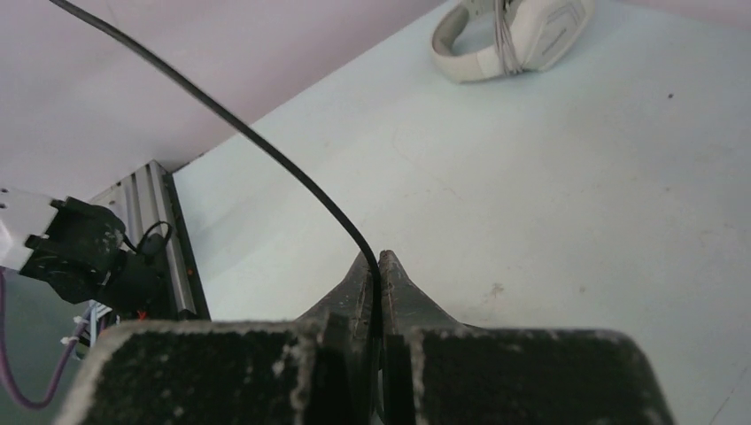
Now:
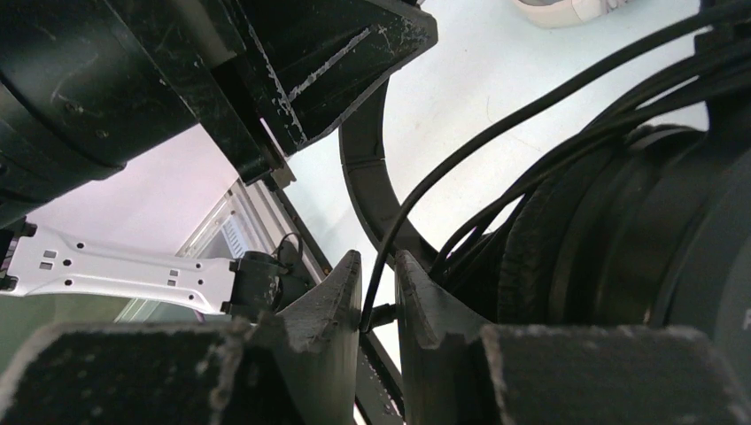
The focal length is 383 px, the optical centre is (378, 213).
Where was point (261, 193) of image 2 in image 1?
[151, 187]
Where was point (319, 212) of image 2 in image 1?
[203, 211]
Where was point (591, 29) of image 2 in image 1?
[493, 89]
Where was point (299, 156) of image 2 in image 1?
[205, 158]
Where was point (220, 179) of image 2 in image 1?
[111, 165]
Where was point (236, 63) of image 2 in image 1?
out of view
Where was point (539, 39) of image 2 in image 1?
[451, 91]
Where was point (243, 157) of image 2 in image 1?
moved
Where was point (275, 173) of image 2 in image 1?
moved
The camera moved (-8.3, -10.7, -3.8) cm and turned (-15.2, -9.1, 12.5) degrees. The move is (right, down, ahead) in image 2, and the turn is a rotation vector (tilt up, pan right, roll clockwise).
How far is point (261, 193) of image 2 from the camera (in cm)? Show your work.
In image 1: (151, 187)
Lens distortion: small
With the camera's turn undone = (151, 187) rotated by (15.2, 9.1, -12.5) degrees = (209, 130)
Disparity in y = 130 − 193 = -63 px
Pixels from centre = 130 − 213 = -83 px
Depth = (focal length × move down − pixels from centre × move ahead) / disparity = (383 × (-10.7) − (-83) × (-3.8)) / (-63) = (-4098.1 − 315.4) / (-63) = -4413.5 / (-63) = 70.1 cm
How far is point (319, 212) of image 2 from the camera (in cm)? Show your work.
In image 1: (203, 211)
Lens distortion: small
With the camera's turn undone = (203, 211) rotated by (15.2, 9.1, -12.5) degrees = (261, 142)
Disparity in y = 142 − 212 = -70 px
Pixels from centre = 142 − 213 = -71 px
Depth = (focal length × move down − pixels from centre × move ahead) / disparity = (383 × (-10.7) − (-71) × (-3.8)) / (-70) = (-4098.1 − 269.8) / (-70) = -4367.9 / (-70) = 62.4 cm
